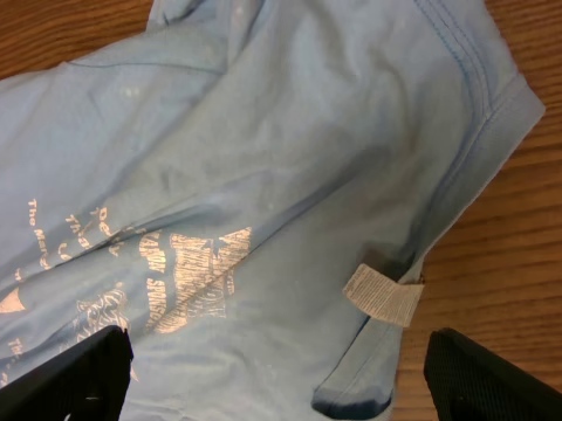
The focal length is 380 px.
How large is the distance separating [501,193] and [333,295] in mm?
108

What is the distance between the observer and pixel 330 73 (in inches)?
7.81

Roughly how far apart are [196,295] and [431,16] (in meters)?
0.21

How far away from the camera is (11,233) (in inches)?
10.75

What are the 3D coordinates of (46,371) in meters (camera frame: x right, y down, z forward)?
(-0.043, 0.029, 0.068)

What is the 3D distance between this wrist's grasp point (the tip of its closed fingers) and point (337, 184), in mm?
132

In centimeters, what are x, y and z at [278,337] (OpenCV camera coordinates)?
(-0.2, 8.2, 24.5)

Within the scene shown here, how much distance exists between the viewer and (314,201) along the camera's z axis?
21.9cm

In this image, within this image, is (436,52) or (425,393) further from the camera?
(425,393)

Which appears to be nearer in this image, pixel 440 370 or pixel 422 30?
pixel 440 370

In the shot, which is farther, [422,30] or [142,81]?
[142,81]

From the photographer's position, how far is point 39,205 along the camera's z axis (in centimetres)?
26.2

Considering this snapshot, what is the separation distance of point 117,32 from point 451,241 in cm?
22.5

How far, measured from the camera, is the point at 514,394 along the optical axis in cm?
6.2

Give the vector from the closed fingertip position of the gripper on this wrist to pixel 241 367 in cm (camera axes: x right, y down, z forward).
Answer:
(-2.6, 7.2, 16.2)

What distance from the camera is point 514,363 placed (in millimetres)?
217

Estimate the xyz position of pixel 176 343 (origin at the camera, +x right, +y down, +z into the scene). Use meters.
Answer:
(-0.073, 0.093, 0.264)

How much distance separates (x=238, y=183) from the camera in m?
0.23

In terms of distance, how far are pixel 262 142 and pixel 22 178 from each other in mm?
173

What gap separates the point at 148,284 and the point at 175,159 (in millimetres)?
89

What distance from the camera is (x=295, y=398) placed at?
0.26m

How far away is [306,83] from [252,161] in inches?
2.09

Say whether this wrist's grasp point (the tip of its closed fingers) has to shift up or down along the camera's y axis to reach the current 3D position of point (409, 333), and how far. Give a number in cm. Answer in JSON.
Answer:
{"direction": "down", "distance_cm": 3.9}

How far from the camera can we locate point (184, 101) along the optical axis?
0.722ft

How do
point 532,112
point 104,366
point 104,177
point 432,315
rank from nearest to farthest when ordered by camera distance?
point 104,366 → point 532,112 → point 432,315 → point 104,177

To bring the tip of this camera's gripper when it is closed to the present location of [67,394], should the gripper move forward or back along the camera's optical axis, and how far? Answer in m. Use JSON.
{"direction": "back", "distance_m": 0.027}

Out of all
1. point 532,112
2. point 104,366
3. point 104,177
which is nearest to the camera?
point 104,366
